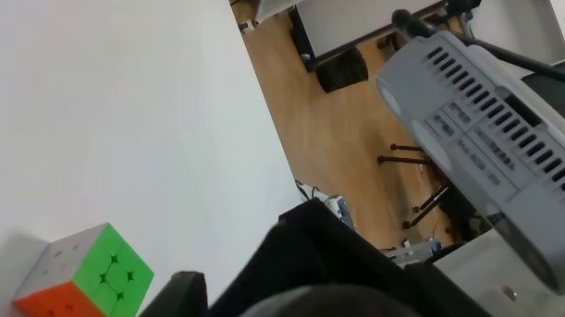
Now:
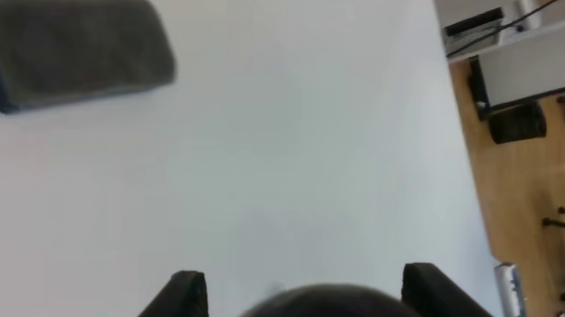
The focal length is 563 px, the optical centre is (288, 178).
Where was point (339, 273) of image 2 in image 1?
[104, 209]
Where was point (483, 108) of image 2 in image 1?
[308, 60]
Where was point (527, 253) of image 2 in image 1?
[367, 190]
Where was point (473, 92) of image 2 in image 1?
[297, 45]
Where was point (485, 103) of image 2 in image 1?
[309, 55]
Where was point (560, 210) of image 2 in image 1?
[392, 147]
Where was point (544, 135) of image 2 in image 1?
[366, 78]
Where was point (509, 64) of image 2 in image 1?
[326, 13]
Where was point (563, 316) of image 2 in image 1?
[407, 242]
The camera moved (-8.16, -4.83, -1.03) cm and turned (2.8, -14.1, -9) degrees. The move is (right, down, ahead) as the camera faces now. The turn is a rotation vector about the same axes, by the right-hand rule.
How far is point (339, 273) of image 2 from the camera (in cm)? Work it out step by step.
Same point in image 1: (104, 209)
Lens distortion: small
Without the rotation = (104, 209) rotated by (-2.8, 14.1, 9) degrees = (243, 217)
Disparity in x = 243 − 339 = -96 px
Pixels from centre = 243 − 288 = -45 px
Depth = (focal length × move right − pixels from centre × move ahead) / disparity = (563 × (-8.16) − (-45) × (-1.03)) / (-96) = (-4594.08 − 46.35) / (-96) = -4640.43 / (-96) = 48.3 cm
